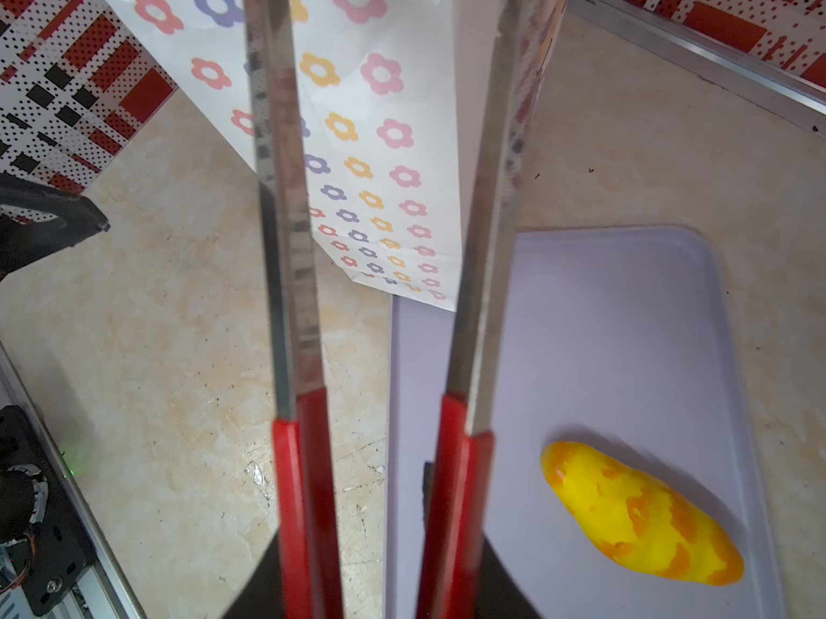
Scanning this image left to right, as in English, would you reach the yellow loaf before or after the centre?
after

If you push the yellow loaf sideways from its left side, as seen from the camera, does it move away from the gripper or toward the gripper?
away from the gripper

